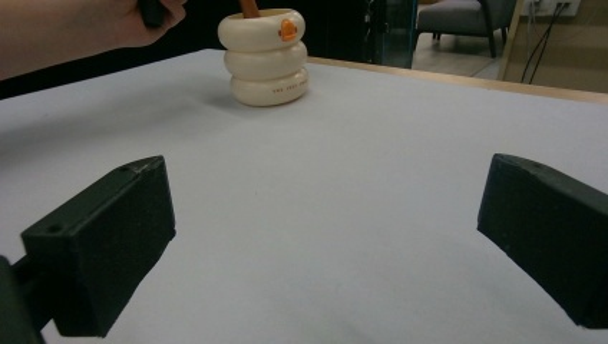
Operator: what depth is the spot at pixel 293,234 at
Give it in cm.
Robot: 19.8 cm
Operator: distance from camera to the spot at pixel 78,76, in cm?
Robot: 68.8 cm
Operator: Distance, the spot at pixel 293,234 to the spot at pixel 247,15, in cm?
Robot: 29.3 cm
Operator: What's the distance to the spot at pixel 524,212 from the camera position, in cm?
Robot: 7.8 cm
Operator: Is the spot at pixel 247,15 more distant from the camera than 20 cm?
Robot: yes
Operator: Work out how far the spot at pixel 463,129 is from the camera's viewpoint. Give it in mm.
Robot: 292 mm
